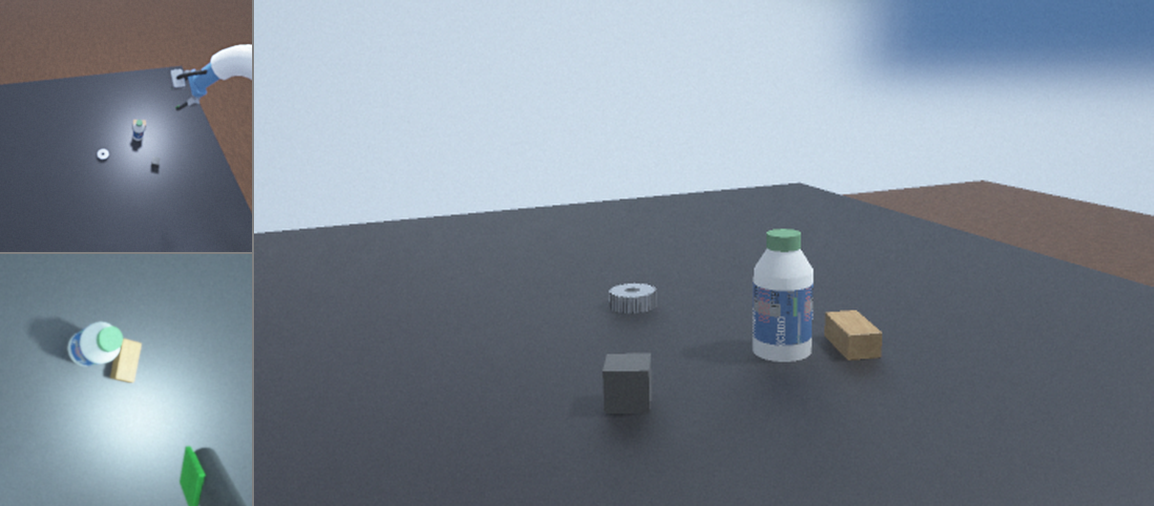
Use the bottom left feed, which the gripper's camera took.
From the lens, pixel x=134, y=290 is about 21 inches away.
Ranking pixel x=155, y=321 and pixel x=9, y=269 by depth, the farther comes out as pixel x=155, y=321.
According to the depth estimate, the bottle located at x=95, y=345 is 16 inches from the camera.
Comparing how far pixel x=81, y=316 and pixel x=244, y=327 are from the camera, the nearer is pixel x=81, y=316.
